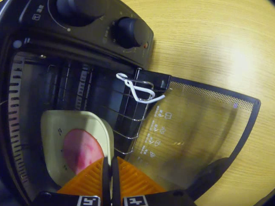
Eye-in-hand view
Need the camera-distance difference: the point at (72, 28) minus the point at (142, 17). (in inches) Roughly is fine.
-5 inches
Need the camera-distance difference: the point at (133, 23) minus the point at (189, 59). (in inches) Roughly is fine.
-3 inches
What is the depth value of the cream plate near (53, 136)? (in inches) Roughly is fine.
7 inches
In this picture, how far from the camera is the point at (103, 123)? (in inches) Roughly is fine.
6 inches
